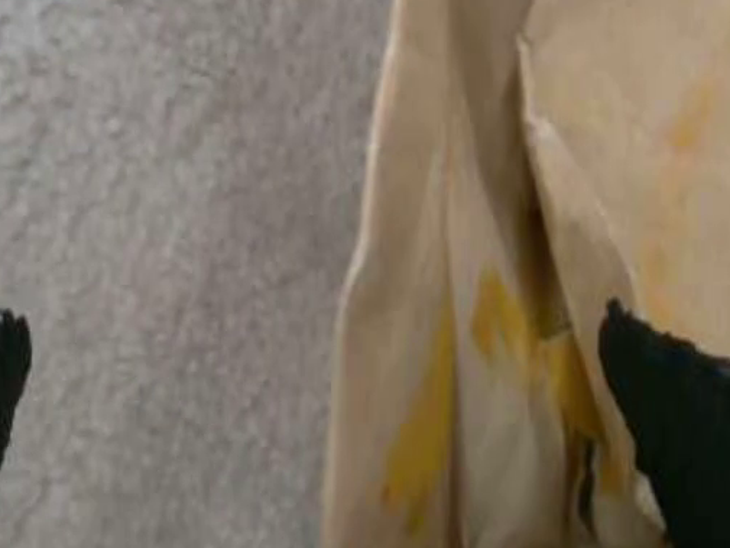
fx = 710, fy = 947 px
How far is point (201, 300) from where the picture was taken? The depth is 17.0 centimeters.
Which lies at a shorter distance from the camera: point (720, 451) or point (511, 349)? I'd say point (720, 451).
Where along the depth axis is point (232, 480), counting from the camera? Roughly 16.4 centimeters from the viewpoint.
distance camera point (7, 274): Depth: 16.3 centimeters.
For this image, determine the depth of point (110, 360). I'd estimate 16.4 centimeters.
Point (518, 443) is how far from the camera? Point (518, 443) sits about 15.7 centimeters away.
